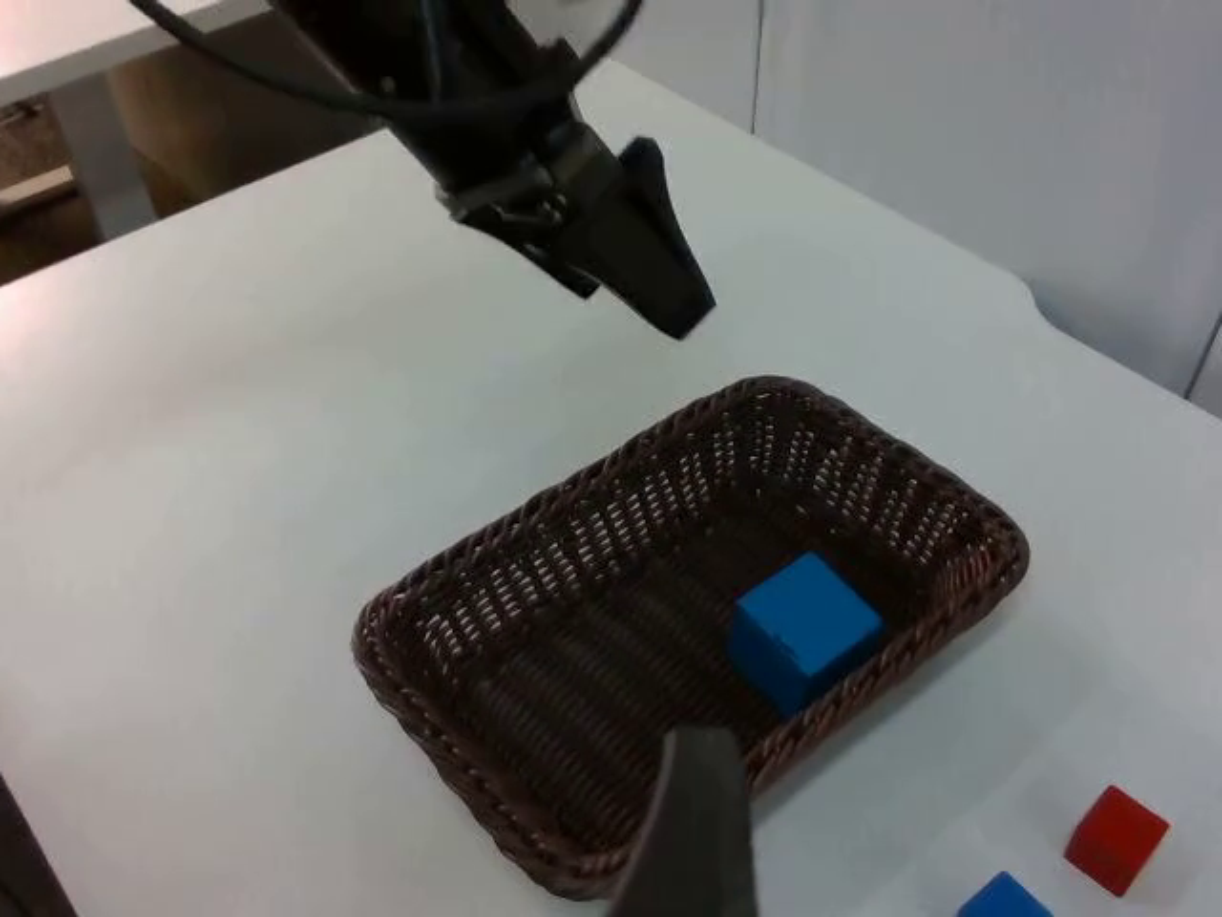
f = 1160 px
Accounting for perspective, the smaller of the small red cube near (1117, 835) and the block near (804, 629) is the small red cube.
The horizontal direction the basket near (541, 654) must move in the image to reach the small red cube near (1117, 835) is right.
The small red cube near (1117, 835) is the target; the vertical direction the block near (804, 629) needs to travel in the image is down.
